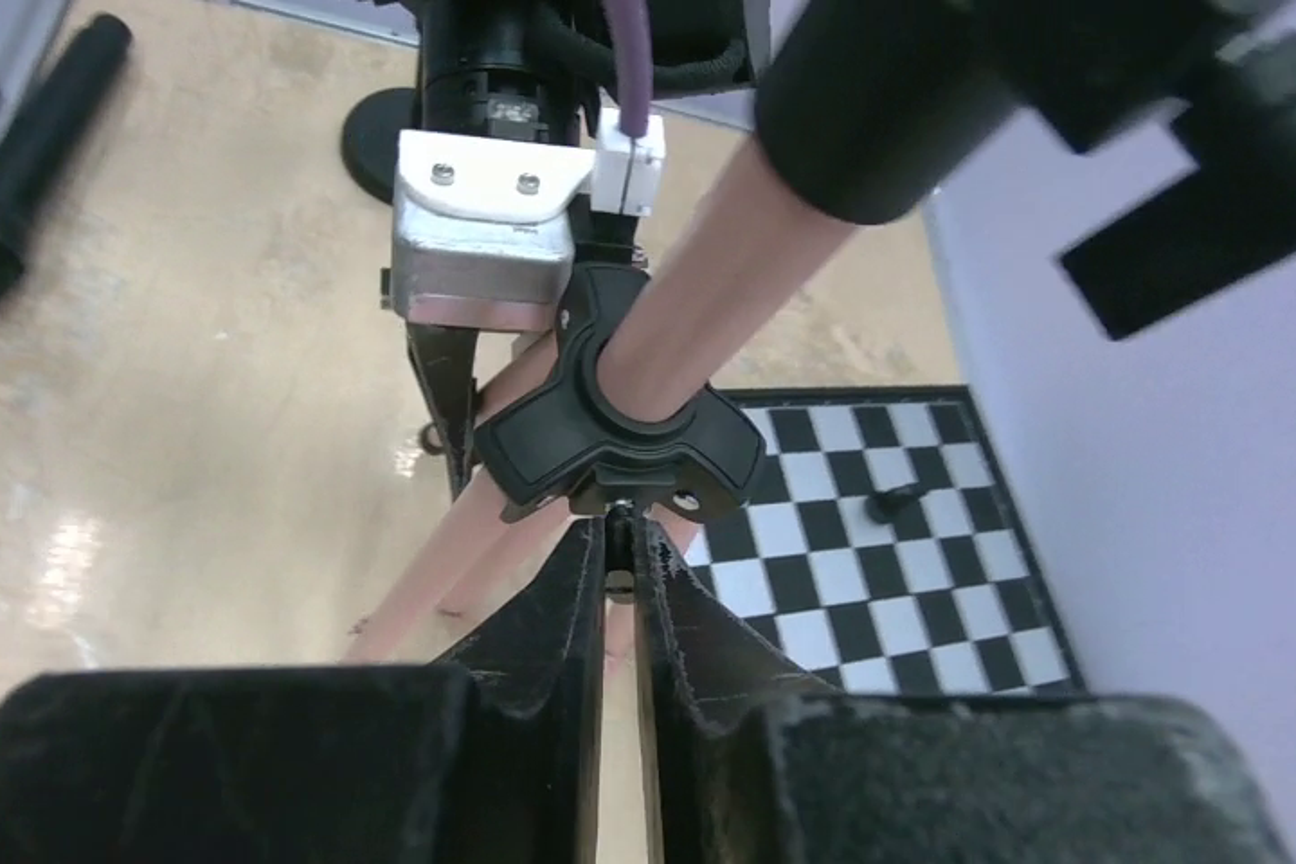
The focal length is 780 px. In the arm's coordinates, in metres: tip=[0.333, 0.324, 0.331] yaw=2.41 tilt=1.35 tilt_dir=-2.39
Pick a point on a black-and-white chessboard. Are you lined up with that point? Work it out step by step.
Black-and-white chessboard: pixel (904, 607)
Spot straight below the gripper: (614, 580)
Error right in the picture ~ 0.303 m
Error up in the picture ~ 0.112 m, ignoring height (the point only appears below the landing spot because of the viewpoint)
Picture right, in the arm's axes = (cos(yaw), sin(yaw)) = (cos(2.41), sin(2.41)) = (-0.744, 0.668)
Picture up, in the arm's axes = (-sin(yaw), cos(yaw)) = (-0.668, -0.744)
Move = error right * picture right + error up * picture up = 0.303 * (-0.744, 0.668) + 0.112 * (-0.668, -0.744) = (-0.300, 0.119) m
New position = tip + move = (0.333, 0.324) + (-0.300, 0.119) = (0.033, 0.443) m
Length of the move = sqrt((-0.300)**2 + 0.119**2) = 0.323 m
Lined up (within 0.02 m)? 0.323 >= 0.02, so no
